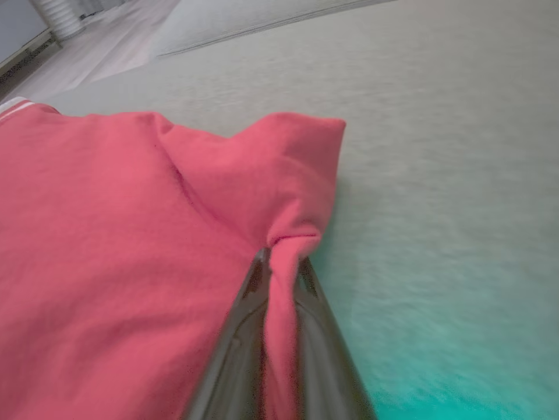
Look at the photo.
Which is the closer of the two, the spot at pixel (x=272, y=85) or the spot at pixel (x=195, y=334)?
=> The spot at pixel (x=195, y=334).
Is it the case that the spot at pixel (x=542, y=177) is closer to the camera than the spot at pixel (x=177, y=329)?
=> No.
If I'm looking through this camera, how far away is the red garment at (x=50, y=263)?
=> 9.1 centimeters.
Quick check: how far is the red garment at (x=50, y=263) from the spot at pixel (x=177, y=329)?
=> 5.1 centimeters.
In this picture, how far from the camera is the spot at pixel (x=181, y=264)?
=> 8.9 centimeters.
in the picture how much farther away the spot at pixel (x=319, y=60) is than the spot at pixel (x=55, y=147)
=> 6.1 centimeters.
